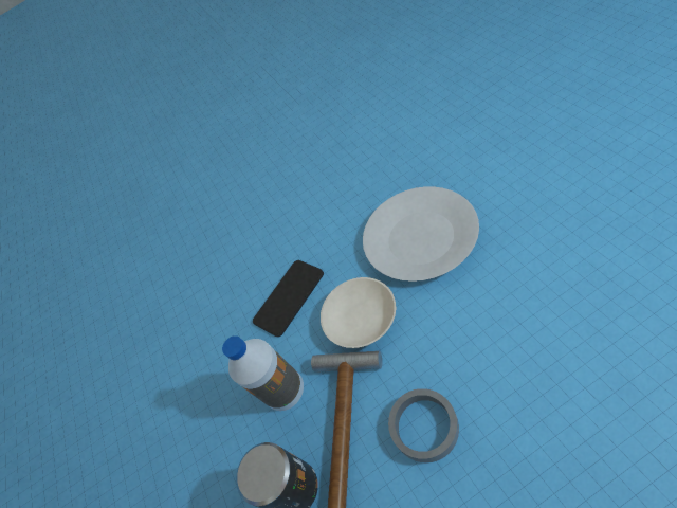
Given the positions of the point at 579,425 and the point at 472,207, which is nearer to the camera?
the point at 579,425

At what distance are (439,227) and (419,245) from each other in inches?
1.98

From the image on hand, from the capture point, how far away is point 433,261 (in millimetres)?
814

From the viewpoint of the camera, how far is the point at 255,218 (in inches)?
40.39

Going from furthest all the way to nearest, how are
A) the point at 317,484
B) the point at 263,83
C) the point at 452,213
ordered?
1. the point at 263,83
2. the point at 452,213
3. the point at 317,484

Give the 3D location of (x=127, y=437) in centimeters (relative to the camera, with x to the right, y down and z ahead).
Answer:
(-36.3, 31.6, 81.6)

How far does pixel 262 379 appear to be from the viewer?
2.173 ft

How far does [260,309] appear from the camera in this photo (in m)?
0.870

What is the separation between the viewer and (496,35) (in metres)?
1.118

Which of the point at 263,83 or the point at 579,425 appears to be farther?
the point at 263,83

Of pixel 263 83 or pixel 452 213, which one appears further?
pixel 263 83

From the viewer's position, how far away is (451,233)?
2.743ft

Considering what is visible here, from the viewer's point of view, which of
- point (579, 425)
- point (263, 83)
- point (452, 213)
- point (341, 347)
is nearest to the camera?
point (579, 425)

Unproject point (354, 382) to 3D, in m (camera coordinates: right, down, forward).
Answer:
(0.026, 0.201, 0.740)

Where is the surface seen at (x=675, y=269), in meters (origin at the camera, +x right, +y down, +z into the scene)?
(0.485, 0.022, 0.682)

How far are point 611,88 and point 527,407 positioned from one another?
2.139 feet

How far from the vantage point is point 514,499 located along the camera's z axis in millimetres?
587

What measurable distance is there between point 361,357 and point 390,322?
72mm

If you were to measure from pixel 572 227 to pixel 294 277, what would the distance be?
1.595ft

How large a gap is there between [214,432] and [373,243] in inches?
16.45

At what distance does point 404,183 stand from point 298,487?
0.583 m

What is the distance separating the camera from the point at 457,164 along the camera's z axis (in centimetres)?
92.8

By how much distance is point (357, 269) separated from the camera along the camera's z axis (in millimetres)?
862
